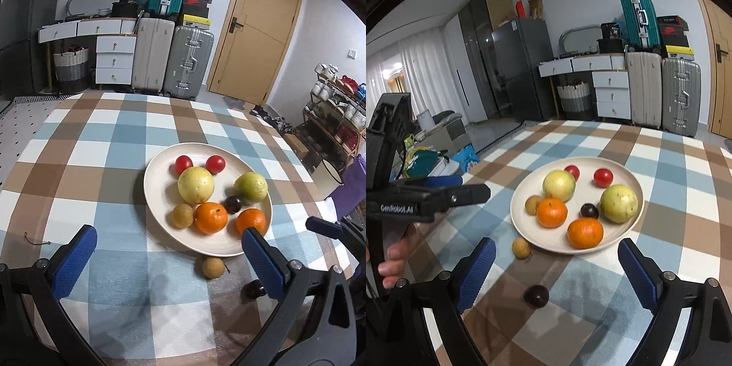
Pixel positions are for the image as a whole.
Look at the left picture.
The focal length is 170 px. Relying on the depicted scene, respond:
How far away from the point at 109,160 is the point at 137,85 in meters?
1.61

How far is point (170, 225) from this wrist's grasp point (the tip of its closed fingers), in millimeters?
81

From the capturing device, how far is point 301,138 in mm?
1419

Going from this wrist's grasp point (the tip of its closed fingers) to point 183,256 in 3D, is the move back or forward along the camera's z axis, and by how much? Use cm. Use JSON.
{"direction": "forward", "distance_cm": 6.2}

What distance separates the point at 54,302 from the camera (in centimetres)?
3.9

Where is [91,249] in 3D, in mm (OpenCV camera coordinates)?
(-59, 45, 96)

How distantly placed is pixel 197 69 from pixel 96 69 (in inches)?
40.01

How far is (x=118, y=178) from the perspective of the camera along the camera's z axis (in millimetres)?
244

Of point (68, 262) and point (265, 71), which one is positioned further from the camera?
point (265, 71)

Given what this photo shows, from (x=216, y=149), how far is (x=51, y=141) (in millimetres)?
317

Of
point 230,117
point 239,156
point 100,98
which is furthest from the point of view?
point 230,117

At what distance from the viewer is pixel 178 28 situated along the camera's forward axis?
1096mm

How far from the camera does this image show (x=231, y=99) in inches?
89.37

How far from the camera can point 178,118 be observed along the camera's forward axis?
0.41m

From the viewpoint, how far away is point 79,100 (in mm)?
372

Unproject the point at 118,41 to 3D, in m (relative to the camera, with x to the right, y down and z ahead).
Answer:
(-0.557, -1.297, 1.110)

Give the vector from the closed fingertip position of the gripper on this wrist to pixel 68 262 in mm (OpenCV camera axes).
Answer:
(-46, 12, -64)

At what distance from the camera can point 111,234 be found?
0.613 feet

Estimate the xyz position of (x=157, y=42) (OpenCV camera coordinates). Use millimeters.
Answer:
(-196, -1272, 1177)

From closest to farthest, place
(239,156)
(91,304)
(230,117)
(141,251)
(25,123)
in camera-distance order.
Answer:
(91,304) → (141,251) → (239,156) → (230,117) → (25,123)

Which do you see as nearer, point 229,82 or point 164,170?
point 164,170

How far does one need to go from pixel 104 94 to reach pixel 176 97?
1398 millimetres

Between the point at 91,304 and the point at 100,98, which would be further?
the point at 100,98

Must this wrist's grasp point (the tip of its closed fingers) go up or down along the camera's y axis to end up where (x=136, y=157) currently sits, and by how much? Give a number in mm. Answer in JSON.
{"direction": "up", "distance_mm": 72}

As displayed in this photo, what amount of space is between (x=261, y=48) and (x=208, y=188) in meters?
2.69

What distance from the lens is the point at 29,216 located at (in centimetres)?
15.9

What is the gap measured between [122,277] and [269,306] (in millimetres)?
193
